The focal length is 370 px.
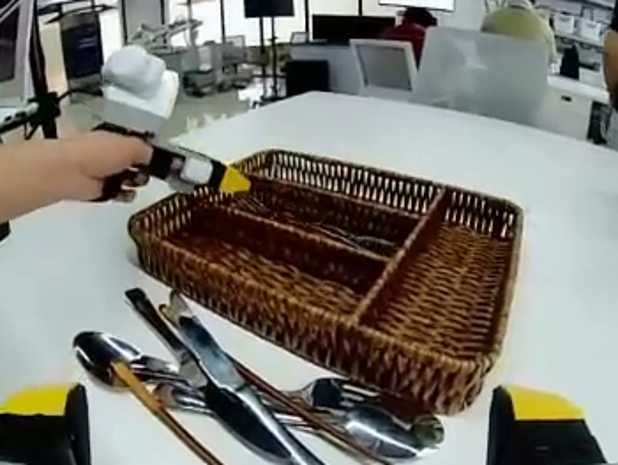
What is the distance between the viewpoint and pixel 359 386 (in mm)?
240

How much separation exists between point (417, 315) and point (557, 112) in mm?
2874

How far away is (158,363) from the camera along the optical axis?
25.5 cm

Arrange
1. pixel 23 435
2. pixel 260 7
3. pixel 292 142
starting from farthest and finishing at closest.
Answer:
pixel 260 7, pixel 292 142, pixel 23 435

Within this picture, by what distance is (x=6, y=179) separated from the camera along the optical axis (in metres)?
0.227

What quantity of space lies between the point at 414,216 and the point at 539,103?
92.3 cm

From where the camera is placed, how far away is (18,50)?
496 millimetres

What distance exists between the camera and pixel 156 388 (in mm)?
236

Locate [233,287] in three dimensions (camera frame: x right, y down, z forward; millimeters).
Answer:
(-58, 43, 284)

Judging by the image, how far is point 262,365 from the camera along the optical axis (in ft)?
0.872

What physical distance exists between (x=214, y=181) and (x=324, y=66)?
13.556ft

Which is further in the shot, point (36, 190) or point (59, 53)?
point (59, 53)

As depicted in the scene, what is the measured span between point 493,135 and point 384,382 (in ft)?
2.463

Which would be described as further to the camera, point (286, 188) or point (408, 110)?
point (408, 110)

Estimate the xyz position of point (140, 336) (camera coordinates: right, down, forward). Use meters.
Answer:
(-0.140, 0.089, 0.283)

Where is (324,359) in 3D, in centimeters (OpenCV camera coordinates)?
(1.2, 9.3, 26.2)

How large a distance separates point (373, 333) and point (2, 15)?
101.2 centimetres

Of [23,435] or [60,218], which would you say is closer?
[23,435]

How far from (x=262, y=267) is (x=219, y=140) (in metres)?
0.445

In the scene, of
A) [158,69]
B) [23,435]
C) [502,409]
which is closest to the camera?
[23,435]

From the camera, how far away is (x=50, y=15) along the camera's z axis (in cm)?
418.3

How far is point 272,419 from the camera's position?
0.217 meters

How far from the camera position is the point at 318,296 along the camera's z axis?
1.073ft
